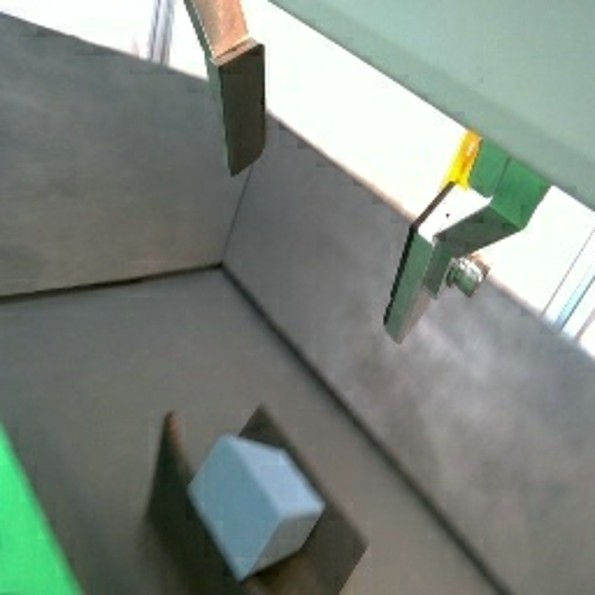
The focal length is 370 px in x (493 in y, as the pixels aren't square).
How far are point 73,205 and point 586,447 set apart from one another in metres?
0.544

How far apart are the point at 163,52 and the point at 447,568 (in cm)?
96.5

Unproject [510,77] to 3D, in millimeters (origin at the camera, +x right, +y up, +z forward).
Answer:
(36, 27, 59)

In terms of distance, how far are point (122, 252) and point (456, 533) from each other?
0.413 m

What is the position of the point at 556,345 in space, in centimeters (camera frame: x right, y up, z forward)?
(28.6, -3.6, 38.7)

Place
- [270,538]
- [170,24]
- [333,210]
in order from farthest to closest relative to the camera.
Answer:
[170,24] > [333,210] > [270,538]

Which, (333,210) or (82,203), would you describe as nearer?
(82,203)

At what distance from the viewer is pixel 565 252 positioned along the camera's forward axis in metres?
0.456

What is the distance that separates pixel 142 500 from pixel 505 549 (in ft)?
1.049

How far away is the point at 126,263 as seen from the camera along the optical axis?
0.413 metres

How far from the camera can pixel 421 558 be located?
0.319 m

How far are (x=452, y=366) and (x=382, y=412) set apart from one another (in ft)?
0.284

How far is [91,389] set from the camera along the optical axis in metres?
0.308

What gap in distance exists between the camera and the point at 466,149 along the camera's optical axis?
476 millimetres

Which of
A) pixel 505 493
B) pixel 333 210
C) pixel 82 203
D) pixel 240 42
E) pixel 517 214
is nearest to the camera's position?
pixel 517 214

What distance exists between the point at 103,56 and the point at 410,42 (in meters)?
0.450

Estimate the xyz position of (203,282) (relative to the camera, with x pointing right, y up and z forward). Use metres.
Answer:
(-0.116, 0.018, 0.484)

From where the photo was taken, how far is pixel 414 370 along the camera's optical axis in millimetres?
406

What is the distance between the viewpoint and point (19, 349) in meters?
0.306

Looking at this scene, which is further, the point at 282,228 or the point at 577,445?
the point at 282,228

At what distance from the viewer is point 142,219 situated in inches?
16.98

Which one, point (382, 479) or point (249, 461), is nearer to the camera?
point (249, 461)

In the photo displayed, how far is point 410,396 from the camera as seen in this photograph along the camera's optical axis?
39.7 cm
